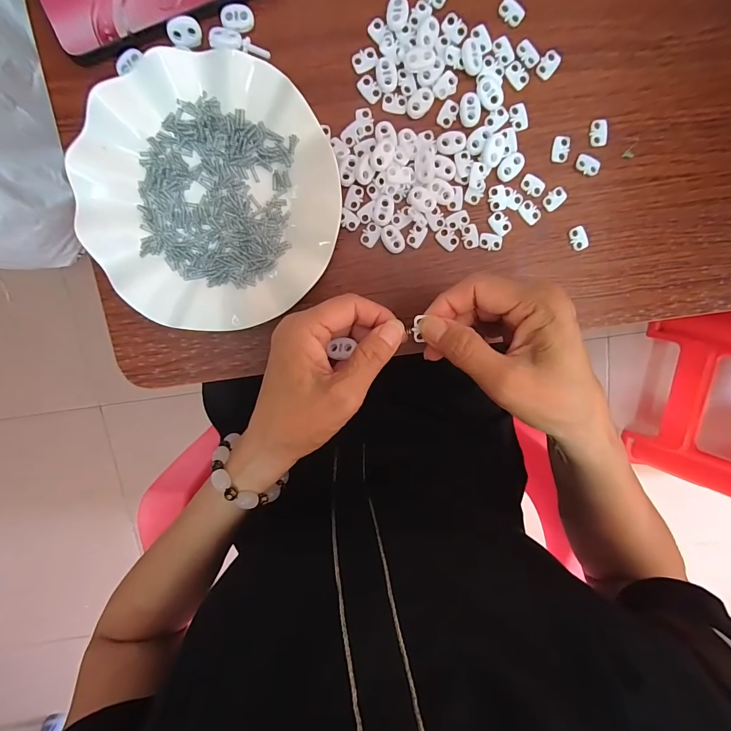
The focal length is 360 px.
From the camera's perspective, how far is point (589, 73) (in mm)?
282

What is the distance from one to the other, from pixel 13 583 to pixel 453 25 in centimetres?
205.4

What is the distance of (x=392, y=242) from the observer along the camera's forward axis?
0.290 metres

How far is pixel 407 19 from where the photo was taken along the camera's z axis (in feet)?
0.867

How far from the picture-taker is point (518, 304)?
8.06 inches

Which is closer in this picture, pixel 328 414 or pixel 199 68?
pixel 328 414

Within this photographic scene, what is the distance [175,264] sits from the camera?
0.282 m

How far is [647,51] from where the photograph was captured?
281 mm

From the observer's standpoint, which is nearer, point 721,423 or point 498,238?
point 498,238

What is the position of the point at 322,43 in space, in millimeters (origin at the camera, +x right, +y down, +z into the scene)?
(-32, -239, 269)

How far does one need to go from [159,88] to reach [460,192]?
0.757 ft

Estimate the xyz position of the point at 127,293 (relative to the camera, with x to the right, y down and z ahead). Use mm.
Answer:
(-178, -54, 272)

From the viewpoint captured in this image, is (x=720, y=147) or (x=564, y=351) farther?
(x=720, y=147)

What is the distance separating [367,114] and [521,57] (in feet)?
0.402

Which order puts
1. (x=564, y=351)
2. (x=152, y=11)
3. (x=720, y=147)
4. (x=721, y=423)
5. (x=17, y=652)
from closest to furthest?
(x=564, y=351) < (x=152, y=11) < (x=720, y=147) < (x=721, y=423) < (x=17, y=652)

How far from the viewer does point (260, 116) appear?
26.3 centimetres

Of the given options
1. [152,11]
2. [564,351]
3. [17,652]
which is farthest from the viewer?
[17,652]

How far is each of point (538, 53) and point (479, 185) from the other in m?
0.100

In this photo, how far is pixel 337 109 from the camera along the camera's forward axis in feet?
0.906

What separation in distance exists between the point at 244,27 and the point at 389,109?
4.60 inches

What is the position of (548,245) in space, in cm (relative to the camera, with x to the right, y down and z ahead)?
(15.2, -9.9, 30.1)

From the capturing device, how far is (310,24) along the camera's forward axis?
267mm

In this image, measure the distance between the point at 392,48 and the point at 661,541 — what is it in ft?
1.392
